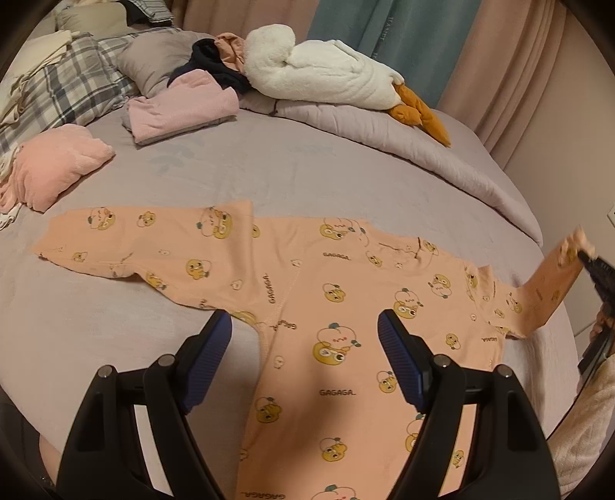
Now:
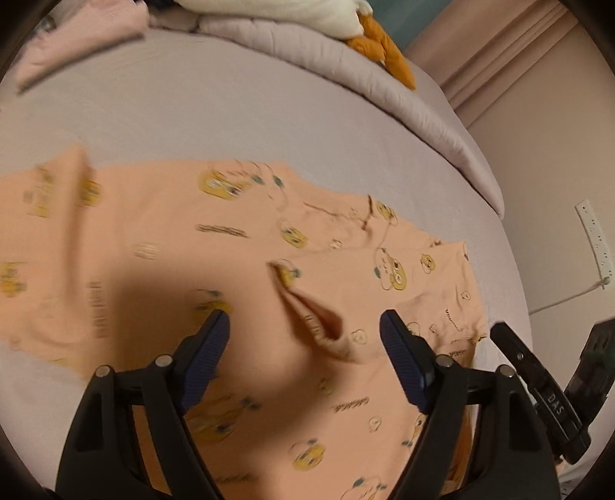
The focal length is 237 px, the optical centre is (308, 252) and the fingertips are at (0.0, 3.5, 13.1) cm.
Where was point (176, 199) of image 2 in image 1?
[308, 238]
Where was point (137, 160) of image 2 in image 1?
[278, 215]
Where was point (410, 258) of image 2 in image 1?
[448, 275]
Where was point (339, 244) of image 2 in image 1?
[401, 265]
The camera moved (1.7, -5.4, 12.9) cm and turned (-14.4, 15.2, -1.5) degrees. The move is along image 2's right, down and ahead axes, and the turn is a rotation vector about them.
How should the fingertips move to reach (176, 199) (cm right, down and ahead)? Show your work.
In image 1: (308, 238)
Lens distortion: too large to triangulate
Depth by eye ≈ 14.4 cm
Right of the camera ≈ -9.2 cm
Down from the camera ≈ -3.7 cm
From the fingertips = (right, down, depth) - fingertips = (-9.2, -3.7, 14.4) - (0.0, 3.5, 13.1) = (-9.2, -7.2, 1.3) cm
Between the fingers? no
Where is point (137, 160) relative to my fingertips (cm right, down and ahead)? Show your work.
In image 1: (278, 215)
Lens distortion: too large to triangulate
Depth by eye ≈ 13.9 cm
Right of the camera ≈ -13.4 cm
Down from the camera ≈ -7.2 cm
From the fingertips = (right, down, depth) - fingertips = (-13.4, -7.2, 13.9) - (0.0, 3.5, 13.1) = (-13.4, -10.7, 0.8) cm
Between the fingers? no
